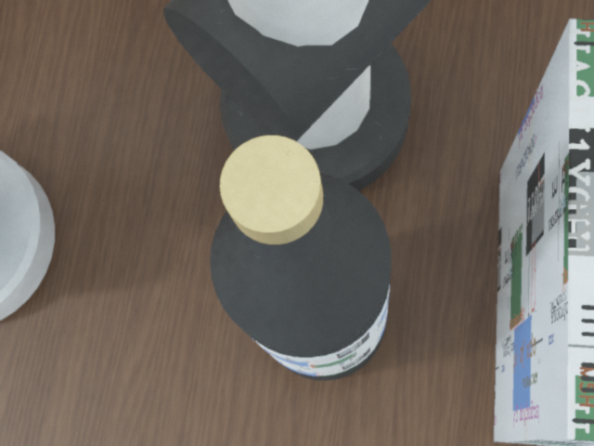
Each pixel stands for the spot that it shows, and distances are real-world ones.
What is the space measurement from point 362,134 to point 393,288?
9.6cm

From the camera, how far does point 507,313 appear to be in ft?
1.69

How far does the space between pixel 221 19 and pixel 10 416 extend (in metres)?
0.30

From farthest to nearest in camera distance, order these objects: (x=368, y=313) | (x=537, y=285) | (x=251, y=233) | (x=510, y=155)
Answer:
(x=510, y=155), (x=537, y=285), (x=368, y=313), (x=251, y=233)

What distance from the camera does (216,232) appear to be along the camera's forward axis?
391 mm

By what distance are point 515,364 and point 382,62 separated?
202 millimetres

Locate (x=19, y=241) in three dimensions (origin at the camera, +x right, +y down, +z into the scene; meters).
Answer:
(-0.166, 0.011, 0.561)

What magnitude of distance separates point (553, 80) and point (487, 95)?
19.2 cm

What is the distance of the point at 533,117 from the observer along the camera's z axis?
1.500 feet

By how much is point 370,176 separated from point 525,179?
11.8 centimetres

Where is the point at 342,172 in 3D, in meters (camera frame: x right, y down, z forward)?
(0.027, -0.030, 0.554)

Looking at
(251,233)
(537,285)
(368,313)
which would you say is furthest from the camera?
(537,285)

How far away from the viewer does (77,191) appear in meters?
0.60

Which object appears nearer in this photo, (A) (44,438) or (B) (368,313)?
(B) (368,313)

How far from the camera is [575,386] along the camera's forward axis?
13.39 inches

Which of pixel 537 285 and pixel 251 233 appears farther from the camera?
pixel 537 285

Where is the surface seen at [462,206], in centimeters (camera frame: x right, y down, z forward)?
(10.3, -1.0, 57.9)

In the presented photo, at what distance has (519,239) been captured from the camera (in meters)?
0.48

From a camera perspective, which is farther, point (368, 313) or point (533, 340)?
point (533, 340)

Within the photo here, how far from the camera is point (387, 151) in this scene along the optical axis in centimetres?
55.7

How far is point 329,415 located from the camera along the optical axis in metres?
0.56

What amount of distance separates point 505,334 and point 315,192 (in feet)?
0.91

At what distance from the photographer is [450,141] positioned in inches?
23.21
